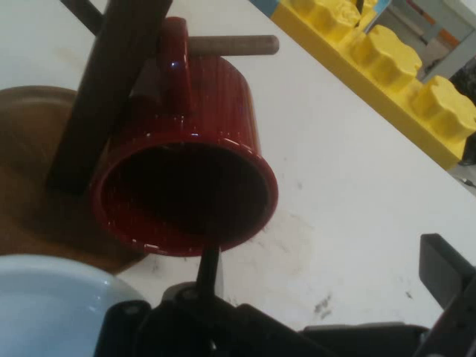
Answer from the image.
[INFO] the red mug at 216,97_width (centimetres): 8.9
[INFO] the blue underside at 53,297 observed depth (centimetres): 21.4
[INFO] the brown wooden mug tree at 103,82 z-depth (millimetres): 219
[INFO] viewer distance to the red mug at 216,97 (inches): 9.2
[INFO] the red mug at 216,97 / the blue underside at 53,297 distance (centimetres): 12.6
